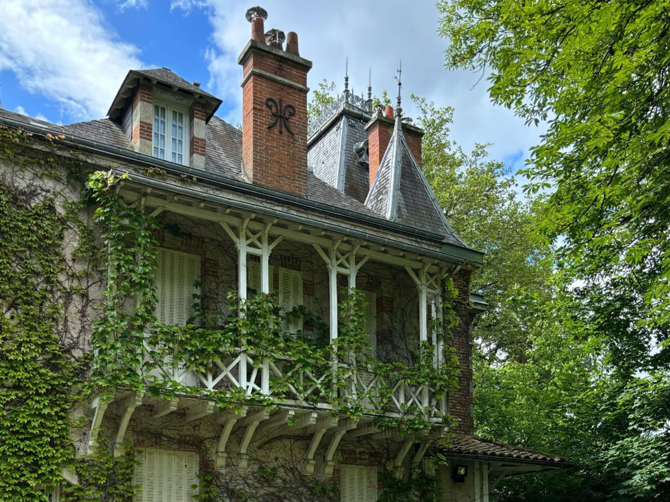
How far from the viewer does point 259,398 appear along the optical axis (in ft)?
36.4

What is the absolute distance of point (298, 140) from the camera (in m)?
14.6

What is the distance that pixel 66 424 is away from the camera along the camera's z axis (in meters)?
10.2

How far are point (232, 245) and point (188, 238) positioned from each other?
715 mm

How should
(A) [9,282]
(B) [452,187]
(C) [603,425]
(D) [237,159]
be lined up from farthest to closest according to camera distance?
(B) [452,187] → (C) [603,425] → (D) [237,159] → (A) [9,282]

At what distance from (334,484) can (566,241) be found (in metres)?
6.25

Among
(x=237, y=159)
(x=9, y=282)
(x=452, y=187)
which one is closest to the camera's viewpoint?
(x=9, y=282)

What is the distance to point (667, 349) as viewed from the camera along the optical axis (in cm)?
1642

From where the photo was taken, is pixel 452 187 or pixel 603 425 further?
pixel 452 187

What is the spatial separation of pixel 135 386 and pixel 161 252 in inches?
106

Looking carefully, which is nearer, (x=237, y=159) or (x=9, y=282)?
(x=9, y=282)

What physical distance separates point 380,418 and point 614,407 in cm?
707

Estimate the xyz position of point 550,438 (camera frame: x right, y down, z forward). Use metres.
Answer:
(5.18, 4.50, 19.58)

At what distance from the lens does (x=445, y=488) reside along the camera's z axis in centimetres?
1401

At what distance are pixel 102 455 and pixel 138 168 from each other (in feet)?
13.4

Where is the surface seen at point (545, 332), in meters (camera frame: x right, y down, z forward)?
(5.60, 2.17, 21.66)

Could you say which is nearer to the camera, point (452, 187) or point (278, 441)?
point (278, 441)

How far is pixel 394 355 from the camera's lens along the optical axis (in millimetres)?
14289

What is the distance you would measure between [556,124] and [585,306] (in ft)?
20.2

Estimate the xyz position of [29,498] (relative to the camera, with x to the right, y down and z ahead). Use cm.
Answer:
(-359, 292, 959)

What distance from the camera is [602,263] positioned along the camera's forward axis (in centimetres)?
1454

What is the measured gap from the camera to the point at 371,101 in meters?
20.9

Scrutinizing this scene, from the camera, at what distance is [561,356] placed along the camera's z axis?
21.1m
